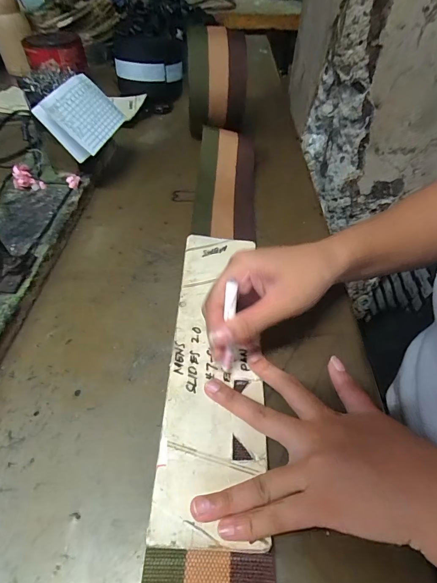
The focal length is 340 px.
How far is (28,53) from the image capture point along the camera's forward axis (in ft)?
2.00

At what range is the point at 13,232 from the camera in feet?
1.21

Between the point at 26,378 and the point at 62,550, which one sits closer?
the point at 62,550

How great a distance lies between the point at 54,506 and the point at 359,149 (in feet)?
1.71

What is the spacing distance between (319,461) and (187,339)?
14.2cm

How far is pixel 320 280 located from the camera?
253mm

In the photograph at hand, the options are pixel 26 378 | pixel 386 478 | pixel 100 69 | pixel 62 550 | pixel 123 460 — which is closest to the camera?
pixel 386 478

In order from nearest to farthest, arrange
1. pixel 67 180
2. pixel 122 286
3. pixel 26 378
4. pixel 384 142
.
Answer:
1. pixel 26 378
2. pixel 122 286
3. pixel 67 180
4. pixel 384 142

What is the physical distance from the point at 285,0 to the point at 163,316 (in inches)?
48.81

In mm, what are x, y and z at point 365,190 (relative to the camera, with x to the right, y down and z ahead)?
(228, -156, 520)

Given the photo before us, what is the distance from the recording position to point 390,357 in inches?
16.35

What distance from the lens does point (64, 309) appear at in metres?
0.32

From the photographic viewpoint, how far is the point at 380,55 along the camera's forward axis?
39.0 centimetres

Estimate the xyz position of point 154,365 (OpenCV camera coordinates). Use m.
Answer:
(-0.054, 0.062, 0.284)

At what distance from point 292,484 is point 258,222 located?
0.965ft

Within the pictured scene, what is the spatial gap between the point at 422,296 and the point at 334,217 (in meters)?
0.21

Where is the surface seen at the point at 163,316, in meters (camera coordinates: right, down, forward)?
(-0.052, 0.023, 0.319)

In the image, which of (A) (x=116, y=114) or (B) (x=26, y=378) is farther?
(A) (x=116, y=114)

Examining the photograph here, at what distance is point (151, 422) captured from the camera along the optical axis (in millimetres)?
252

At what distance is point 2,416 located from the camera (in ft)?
0.81

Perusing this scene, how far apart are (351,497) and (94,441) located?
0.17 m

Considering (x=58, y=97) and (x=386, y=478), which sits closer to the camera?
(x=386, y=478)

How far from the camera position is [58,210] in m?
0.39
